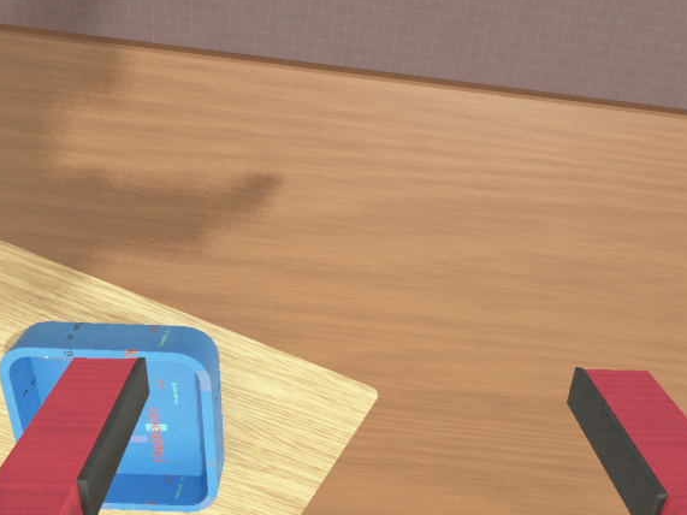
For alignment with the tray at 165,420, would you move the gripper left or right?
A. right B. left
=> B
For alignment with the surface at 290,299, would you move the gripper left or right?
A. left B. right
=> A
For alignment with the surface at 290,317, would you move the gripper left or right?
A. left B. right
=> A
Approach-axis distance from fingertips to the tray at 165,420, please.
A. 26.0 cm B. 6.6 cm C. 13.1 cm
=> A
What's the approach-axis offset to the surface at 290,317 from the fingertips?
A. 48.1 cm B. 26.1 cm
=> B
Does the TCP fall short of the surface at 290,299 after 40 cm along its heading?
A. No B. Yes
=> A
